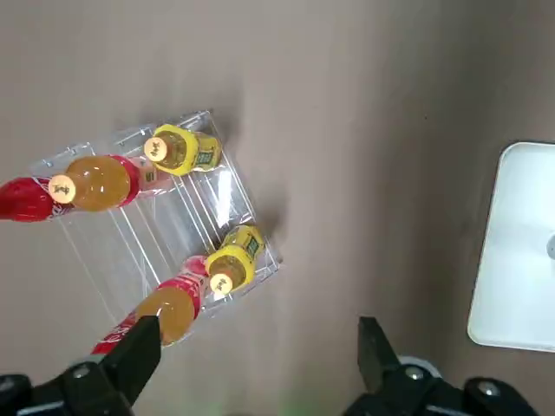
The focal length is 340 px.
Which object lies further away from the lens, pixel (444, 228) or pixel (503, 399)? pixel (444, 228)
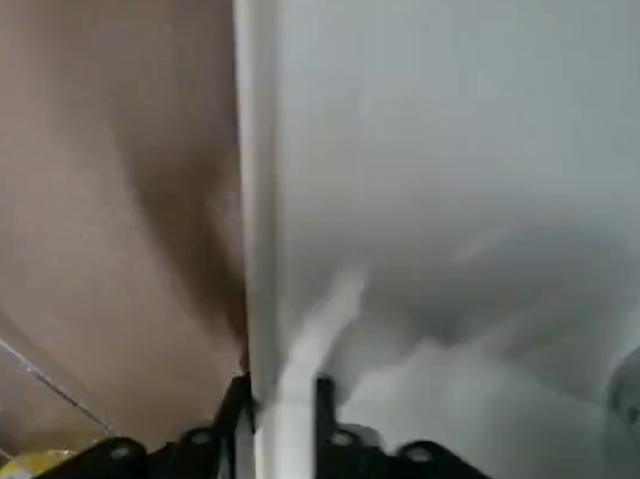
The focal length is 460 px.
Which object lies further away from the lens, pixel (481, 456) or pixel (208, 201)? pixel (481, 456)
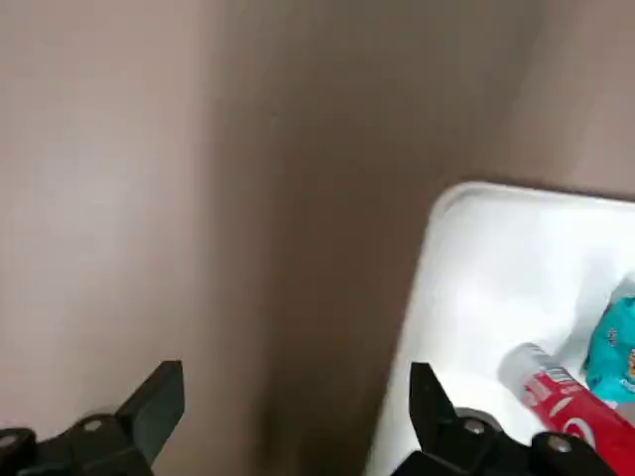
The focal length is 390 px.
Which object lies further away from the lens, pixel (109, 396) or pixel (122, 458)? pixel (109, 396)
